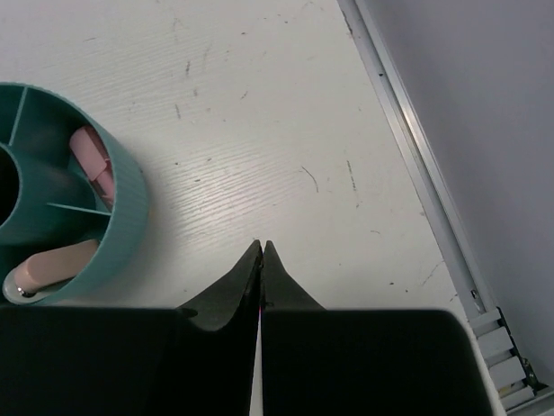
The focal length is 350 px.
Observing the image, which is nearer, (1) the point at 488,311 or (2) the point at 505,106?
(2) the point at 505,106

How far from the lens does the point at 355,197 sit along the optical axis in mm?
328

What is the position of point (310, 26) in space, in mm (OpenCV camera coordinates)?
(34, -180, 349)

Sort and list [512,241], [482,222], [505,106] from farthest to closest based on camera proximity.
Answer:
[482,222], [512,241], [505,106]

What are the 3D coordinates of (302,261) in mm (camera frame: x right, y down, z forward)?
(23, 48, 317)

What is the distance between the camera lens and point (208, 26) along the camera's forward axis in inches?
13.50

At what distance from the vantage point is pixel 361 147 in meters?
0.335

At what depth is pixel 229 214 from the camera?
31.9 centimetres

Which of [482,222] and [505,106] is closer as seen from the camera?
[505,106]

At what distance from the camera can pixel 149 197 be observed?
317 mm

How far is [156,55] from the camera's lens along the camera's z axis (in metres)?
0.336

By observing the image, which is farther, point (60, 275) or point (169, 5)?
point (169, 5)

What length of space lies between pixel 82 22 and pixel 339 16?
251 millimetres

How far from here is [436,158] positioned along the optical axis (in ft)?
1.165

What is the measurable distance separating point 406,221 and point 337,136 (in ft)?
0.337

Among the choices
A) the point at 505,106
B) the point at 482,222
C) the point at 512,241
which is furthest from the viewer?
the point at 482,222

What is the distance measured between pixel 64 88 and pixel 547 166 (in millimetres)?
415

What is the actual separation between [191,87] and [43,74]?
5.42 inches

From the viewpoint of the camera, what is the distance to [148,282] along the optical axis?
0.307m

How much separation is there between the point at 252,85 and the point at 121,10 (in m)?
0.148

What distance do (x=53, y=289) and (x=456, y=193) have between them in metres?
0.354

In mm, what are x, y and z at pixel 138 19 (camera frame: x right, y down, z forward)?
(-135, -183, 340)

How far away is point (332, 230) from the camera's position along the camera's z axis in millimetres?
322
